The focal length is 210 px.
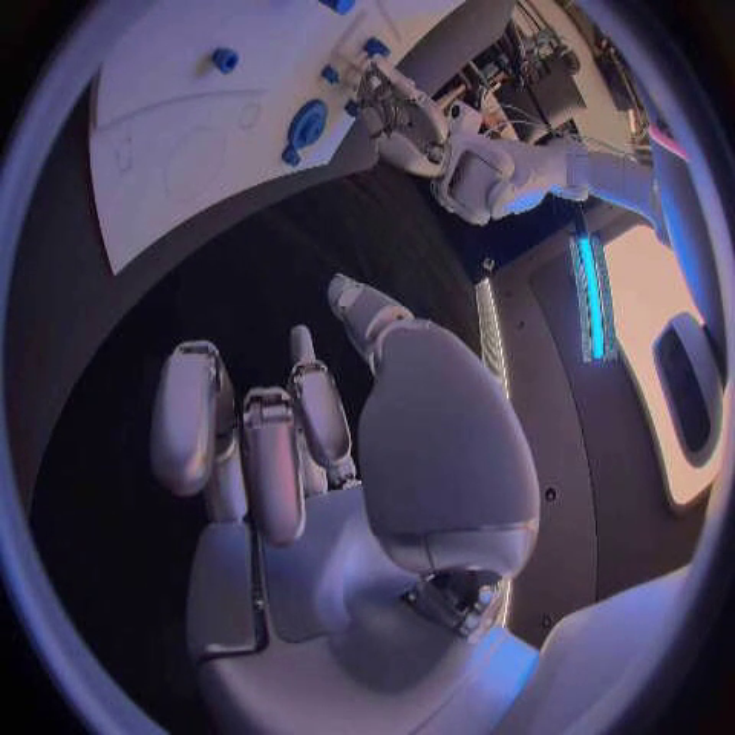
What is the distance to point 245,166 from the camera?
17.0 centimetres

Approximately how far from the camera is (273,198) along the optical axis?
0.969 feet

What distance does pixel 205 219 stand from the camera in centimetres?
18.6

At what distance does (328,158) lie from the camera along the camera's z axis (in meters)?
0.325

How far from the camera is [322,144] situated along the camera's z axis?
0.875 ft

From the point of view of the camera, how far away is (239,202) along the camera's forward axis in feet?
0.738

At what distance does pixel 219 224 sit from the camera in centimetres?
21.7
